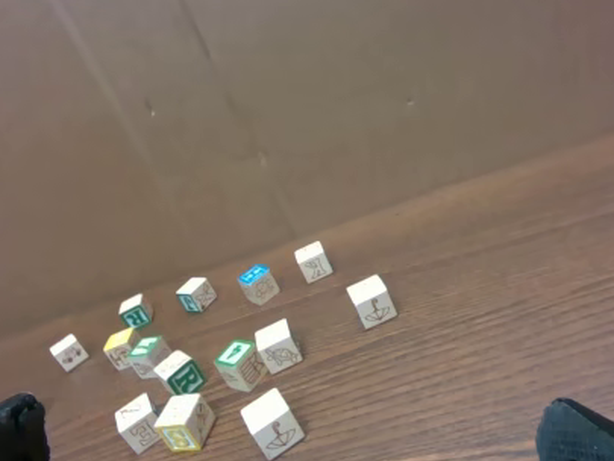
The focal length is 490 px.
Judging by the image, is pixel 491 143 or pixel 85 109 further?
pixel 85 109

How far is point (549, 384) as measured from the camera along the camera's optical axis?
0.296m

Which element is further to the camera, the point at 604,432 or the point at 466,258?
the point at 466,258

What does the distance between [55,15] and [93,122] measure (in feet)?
0.408

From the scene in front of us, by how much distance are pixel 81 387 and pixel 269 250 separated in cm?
27.5

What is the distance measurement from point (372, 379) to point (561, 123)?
0.376 meters

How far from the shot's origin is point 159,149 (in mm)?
626

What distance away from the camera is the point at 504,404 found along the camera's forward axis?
298 mm

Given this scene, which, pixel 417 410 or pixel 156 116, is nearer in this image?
pixel 417 410

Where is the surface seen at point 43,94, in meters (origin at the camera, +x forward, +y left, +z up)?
(0.614, 0.330, 0.169)

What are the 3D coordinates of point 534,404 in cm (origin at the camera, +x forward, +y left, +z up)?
(28.9, -13.5, -10.3)

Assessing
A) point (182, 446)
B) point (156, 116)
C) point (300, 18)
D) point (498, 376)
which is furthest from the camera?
point (156, 116)

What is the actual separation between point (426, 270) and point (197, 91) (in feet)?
1.112

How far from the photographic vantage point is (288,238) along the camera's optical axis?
25.98 inches

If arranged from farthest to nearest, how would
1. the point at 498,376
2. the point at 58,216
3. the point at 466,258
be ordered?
the point at 58,216 → the point at 466,258 → the point at 498,376

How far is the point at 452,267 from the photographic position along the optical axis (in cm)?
44.7

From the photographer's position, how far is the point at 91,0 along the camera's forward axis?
55.5 cm

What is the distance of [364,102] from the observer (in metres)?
0.566

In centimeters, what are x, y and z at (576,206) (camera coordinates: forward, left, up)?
(44.6, -24.5, 2.1)

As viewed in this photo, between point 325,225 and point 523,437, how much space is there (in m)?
0.402

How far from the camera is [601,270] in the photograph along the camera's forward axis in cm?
36.2

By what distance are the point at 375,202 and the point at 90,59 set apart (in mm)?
383

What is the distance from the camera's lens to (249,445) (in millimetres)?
357
